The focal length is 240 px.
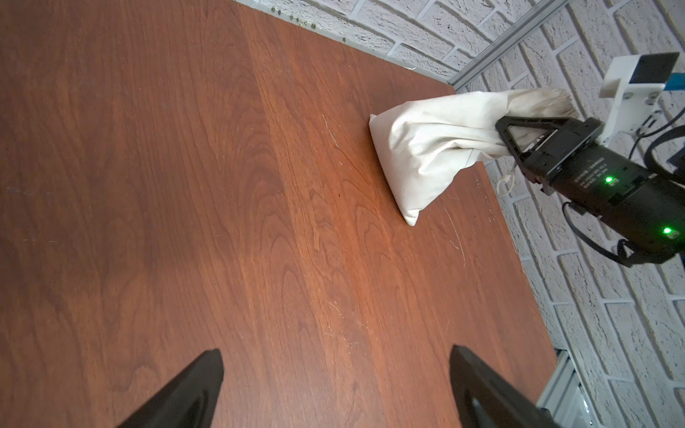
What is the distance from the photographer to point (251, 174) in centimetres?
27.7

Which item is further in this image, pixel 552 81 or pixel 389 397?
pixel 552 81

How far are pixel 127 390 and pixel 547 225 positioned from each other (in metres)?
0.79

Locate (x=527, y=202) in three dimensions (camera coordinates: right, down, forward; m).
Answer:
(0.486, -0.045, 0.614)

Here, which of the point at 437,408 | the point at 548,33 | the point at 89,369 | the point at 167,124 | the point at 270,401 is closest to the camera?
the point at 89,369

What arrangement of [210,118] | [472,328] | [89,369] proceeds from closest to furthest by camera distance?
[89,369] → [210,118] → [472,328]

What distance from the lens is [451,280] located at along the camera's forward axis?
1.380 feet

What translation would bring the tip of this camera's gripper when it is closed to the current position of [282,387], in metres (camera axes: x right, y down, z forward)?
(-0.053, 0.101, 0.137)

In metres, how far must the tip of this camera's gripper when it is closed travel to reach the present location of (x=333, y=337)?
0.20

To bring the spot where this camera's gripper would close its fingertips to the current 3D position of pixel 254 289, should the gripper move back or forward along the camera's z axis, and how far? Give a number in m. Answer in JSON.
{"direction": "forward", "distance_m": 0.149}

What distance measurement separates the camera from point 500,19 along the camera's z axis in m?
0.55

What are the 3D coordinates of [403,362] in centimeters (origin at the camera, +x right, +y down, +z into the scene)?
(8.8, 17.5, 31.7)

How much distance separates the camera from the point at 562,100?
0.997 feet

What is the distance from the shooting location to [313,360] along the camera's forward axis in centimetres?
25.5

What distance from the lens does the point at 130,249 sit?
20.1 cm

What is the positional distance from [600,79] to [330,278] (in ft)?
2.21

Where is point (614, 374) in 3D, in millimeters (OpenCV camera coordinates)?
(608, 313, 524)

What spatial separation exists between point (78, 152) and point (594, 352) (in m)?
0.94

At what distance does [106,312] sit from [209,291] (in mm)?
71

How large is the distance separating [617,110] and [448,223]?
256 mm

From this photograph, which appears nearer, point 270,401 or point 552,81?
point 270,401

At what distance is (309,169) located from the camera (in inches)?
12.76

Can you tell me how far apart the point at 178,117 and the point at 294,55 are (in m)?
0.21

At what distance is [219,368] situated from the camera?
9.2 cm

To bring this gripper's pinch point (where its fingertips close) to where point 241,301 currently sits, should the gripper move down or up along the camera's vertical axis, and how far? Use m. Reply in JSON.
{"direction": "down", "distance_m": 0.023}

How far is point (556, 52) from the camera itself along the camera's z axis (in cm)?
54.0

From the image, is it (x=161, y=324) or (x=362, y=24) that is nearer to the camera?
(x=161, y=324)
